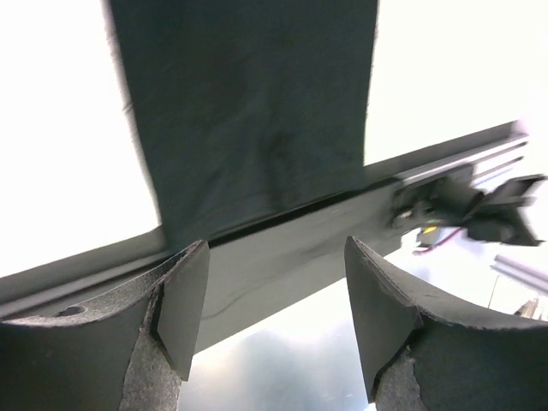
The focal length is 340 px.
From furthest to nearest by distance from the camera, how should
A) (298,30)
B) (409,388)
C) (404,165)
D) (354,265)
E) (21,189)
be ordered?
(404,165) > (298,30) > (21,189) > (354,265) > (409,388)

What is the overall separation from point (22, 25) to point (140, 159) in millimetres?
102

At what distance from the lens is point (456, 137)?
1.644ft

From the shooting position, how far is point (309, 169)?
347 mm

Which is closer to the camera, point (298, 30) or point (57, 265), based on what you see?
point (57, 265)

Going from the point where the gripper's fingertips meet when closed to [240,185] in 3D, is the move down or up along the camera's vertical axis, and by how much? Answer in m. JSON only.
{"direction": "up", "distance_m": 0.038}

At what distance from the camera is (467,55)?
44.5 centimetres

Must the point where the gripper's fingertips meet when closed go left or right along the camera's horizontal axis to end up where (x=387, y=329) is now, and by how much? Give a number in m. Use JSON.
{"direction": "right", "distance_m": 0.031}

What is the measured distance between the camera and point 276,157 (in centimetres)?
31.7

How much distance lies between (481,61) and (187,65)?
1.421ft

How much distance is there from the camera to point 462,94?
1.545ft

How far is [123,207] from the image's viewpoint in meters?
0.257

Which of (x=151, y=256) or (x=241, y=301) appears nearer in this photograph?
(x=151, y=256)

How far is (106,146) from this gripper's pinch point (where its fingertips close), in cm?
16.0

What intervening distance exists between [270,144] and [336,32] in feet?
0.395

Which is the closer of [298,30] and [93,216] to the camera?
[93,216]

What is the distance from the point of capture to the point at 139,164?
0.831ft

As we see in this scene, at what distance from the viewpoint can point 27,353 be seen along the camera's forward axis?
0.046 m

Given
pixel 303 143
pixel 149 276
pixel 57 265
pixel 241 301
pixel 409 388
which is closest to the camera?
pixel 409 388

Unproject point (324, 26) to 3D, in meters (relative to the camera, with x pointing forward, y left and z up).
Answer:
(0.297, -0.041, 0.162)

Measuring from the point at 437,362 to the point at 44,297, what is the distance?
28.0 centimetres

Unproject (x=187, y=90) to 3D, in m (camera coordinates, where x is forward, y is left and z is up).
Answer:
(0.251, 0.068, 0.088)

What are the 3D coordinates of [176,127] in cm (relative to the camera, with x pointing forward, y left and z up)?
(25.6, 7.8, 6.1)

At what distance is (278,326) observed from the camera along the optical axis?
0.406 meters

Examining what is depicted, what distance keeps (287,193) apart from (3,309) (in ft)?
0.808

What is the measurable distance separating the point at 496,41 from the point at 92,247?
57.1 centimetres

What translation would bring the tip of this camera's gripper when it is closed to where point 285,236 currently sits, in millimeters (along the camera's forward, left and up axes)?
(213, -9, -13)
